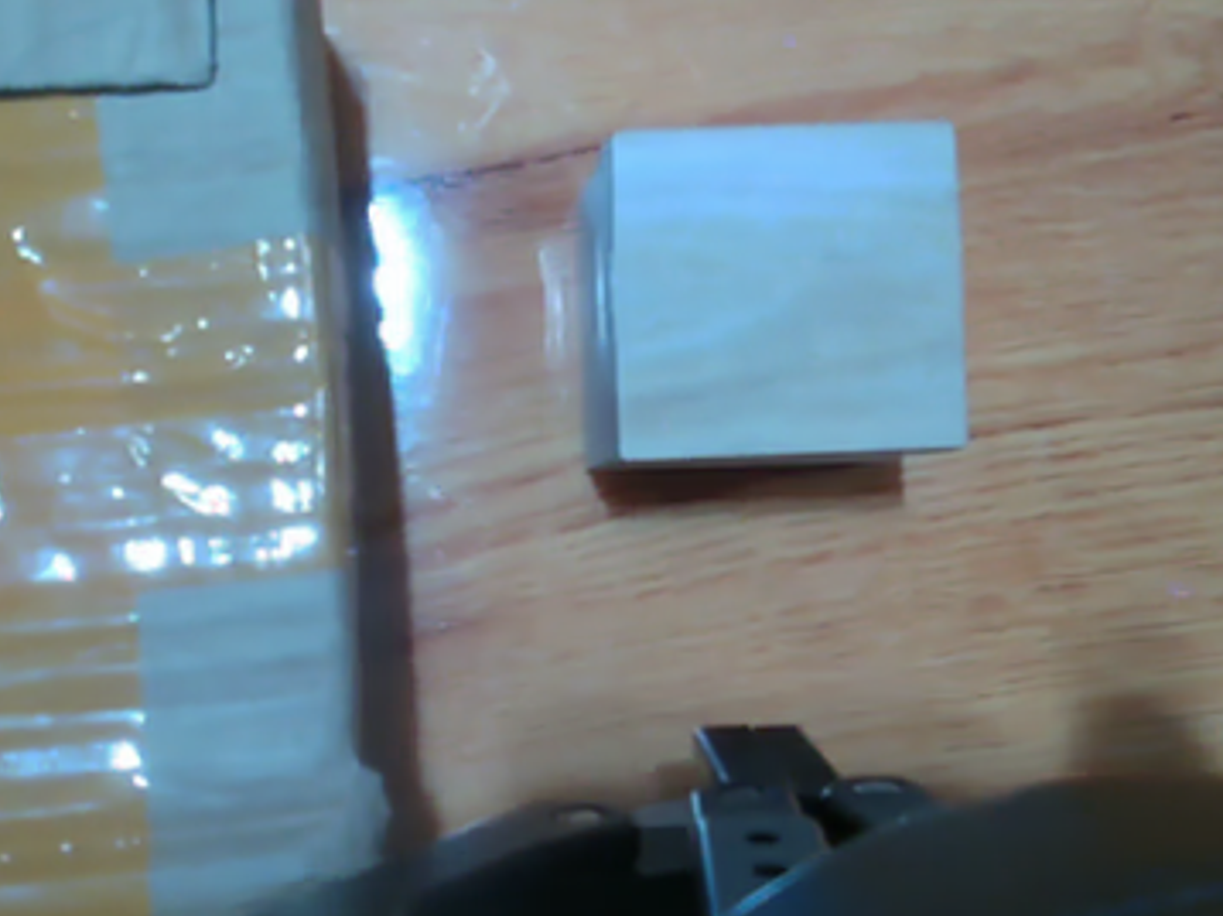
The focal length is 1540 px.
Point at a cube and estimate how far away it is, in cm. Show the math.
Pixel: (766, 230)
Opposite edges: (767, 126), (777, 461)
Apparent span = √((777 - 767)² + (461 - 126)²) = 335 px
Actual span ≈ 5.8 cm
Distance from the camera = focal length × actual span / apparent span = 1540 × 5.8 / 335 = 26.7 cm
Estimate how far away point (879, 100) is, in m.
0.332
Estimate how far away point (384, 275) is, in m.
0.324
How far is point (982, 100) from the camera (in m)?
0.333
